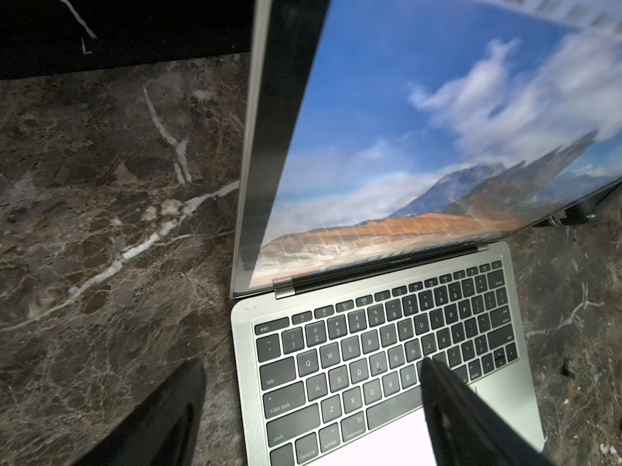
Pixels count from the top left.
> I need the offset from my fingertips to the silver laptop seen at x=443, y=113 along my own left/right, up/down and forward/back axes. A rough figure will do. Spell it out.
Right by thirty-nine millimetres, up by seventy-nine millimetres and forward by twenty-one millimetres.
